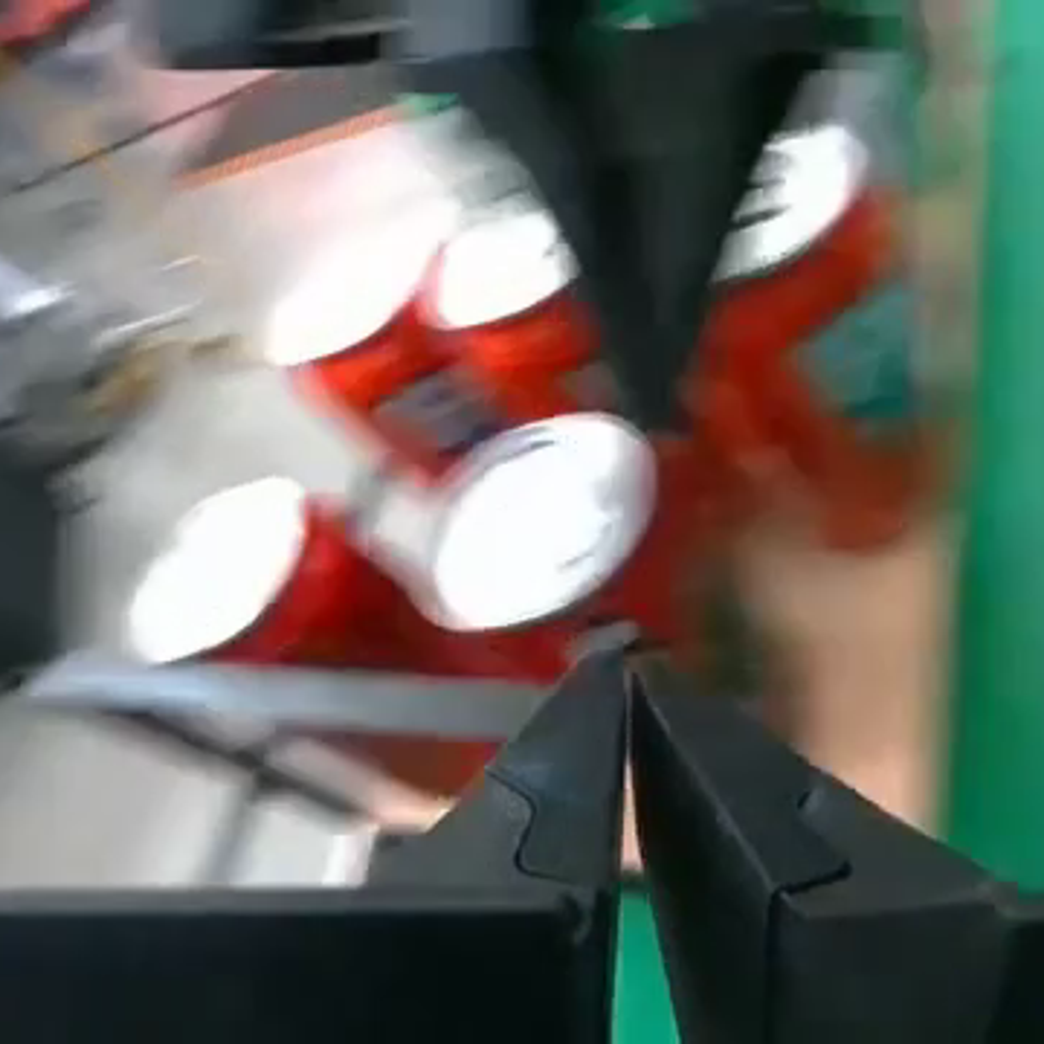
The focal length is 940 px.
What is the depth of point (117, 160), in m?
3.830
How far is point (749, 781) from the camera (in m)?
0.073
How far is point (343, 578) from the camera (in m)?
0.261
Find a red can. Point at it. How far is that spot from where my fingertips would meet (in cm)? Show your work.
Where the fingertips would meet: at (625, 693), depth: about 11.0 cm
Red can: at (346, 337), depth: about 29.4 cm
Forward = object depth - fingertip depth = 29.4 - 11.0 = 18.4 cm
Right of the fingertips: about -7.0 cm
Down from the fingertips: about -7.9 cm
Total distance = sqrt(forward^2 + right^2 + down^2) = sqrt(18.4^2 + (-7.0)^2 + (-7.9)^2) = 21.2 cm
